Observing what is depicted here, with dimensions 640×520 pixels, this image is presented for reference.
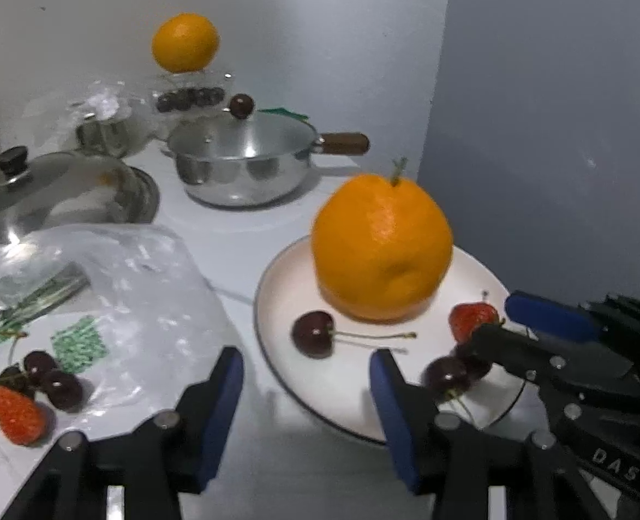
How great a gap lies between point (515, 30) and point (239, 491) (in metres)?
0.540

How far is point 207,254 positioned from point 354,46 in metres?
0.552

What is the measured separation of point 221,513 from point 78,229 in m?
0.195

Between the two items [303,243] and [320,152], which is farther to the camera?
[320,152]

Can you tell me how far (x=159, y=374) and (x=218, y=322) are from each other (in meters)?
0.056

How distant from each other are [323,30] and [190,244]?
1.684ft

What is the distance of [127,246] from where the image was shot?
0.184m

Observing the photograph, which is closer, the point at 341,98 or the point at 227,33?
the point at 227,33

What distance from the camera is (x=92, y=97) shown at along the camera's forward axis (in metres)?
0.355

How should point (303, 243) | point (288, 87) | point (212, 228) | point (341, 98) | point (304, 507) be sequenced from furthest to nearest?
point (341, 98)
point (288, 87)
point (212, 228)
point (303, 243)
point (304, 507)

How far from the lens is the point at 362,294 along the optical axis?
0.635ft

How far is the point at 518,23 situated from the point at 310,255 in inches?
16.00

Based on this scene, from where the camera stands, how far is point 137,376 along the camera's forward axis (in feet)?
0.585

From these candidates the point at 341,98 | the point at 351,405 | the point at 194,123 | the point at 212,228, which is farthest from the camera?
the point at 341,98

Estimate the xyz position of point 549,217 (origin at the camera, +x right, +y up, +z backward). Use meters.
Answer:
(0.295, 0.057, -0.354)

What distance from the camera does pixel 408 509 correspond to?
137 mm

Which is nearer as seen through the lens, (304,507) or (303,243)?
(304,507)

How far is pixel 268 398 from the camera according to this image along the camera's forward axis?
18.4 cm

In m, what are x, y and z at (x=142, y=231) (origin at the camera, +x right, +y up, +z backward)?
(-0.115, 0.019, -0.195)

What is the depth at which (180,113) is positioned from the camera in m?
0.414

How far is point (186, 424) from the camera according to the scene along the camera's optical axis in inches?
2.85

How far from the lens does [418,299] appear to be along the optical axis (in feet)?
0.650

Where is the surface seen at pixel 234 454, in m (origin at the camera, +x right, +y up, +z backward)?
(-0.045, -0.105, -0.154)
